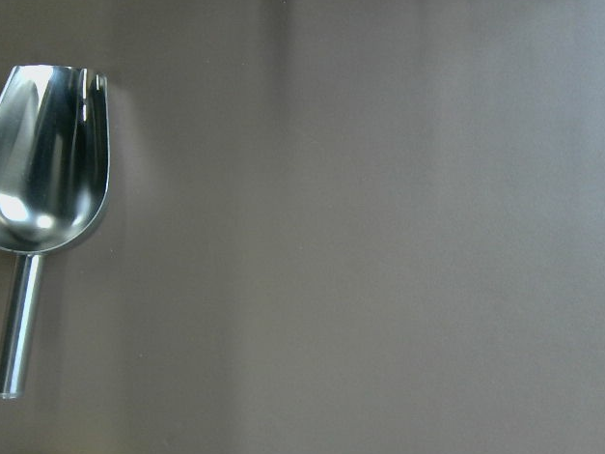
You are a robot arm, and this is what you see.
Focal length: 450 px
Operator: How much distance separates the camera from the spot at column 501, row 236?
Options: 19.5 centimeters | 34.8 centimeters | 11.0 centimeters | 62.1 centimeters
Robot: 34.8 centimeters
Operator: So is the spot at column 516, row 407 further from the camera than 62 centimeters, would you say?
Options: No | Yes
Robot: No
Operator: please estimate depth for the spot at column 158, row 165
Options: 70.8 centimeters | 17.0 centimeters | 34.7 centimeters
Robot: 34.7 centimeters
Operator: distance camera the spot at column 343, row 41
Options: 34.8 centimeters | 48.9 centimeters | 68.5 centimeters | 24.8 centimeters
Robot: 34.8 centimeters
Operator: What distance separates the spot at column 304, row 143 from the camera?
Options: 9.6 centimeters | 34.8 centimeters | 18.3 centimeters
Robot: 34.8 centimeters
